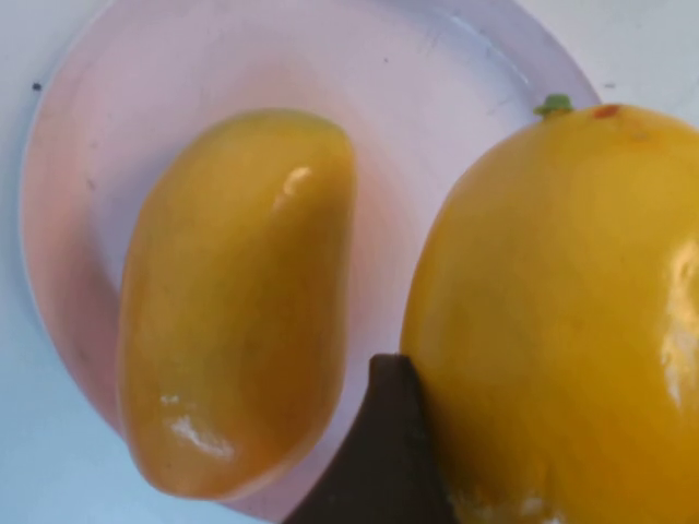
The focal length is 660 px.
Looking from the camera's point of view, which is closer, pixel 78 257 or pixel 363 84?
pixel 363 84

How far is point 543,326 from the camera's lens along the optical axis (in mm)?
91

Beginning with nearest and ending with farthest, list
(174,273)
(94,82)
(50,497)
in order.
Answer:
1. (174,273)
2. (94,82)
3. (50,497)

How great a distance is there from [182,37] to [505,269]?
0.142 meters

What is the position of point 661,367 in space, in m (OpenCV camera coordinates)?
(0.040, 0.012, 0.085)

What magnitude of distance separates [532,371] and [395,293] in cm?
12.3

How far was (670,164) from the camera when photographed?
0.305 ft

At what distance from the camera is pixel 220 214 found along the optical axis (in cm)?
16.6

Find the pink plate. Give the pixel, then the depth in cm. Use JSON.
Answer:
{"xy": [415, 87], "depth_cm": 19.1}

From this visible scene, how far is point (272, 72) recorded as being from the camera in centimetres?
19.8

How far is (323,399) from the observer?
0.639 ft

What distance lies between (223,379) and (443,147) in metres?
0.092

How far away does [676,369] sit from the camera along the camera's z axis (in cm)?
8.5

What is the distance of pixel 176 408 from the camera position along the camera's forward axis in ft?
0.596

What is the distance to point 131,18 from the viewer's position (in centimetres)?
19.3

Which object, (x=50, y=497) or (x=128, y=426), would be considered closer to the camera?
(x=128, y=426)

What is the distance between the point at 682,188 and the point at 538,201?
1.9cm

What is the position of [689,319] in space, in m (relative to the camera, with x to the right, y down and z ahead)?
(0.045, 0.006, 0.086)
